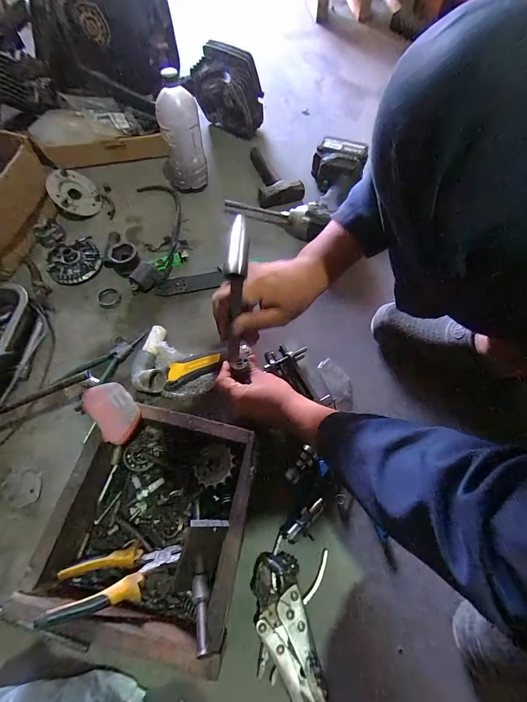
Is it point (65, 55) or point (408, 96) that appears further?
point (65, 55)

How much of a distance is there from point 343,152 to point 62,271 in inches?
24.77

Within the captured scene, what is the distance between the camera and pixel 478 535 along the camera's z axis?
0.21 m

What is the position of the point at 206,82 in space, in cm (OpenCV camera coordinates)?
(-13.0, -61.8, 73.6)

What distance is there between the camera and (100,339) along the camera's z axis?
57.2cm

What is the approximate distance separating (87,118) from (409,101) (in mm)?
812

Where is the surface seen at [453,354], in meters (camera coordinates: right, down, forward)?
(0.300, 0.006, 0.504)

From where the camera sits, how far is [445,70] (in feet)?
0.67

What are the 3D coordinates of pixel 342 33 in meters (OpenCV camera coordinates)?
(0.281, -1.131, 1.139)

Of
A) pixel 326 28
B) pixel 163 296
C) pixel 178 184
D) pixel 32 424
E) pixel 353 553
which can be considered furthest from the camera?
pixel 326 28

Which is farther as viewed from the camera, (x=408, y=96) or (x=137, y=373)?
(x=137, y=373)

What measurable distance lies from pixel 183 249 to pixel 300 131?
531 millimetres

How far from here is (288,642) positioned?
0.38 m

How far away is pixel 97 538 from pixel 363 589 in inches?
13.78

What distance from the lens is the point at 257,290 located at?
341 mm

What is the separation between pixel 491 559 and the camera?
19.8 cm

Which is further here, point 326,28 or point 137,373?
point 326,28

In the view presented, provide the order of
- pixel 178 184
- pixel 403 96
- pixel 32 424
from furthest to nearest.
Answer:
pixel 178 184 → pixel 32 424 → pixel 403 96

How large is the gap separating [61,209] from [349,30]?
1.21 meters

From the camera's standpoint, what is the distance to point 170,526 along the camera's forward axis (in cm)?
41.9

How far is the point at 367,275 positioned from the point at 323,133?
1.948 ft

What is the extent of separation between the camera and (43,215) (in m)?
0.65

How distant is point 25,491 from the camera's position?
0.46m
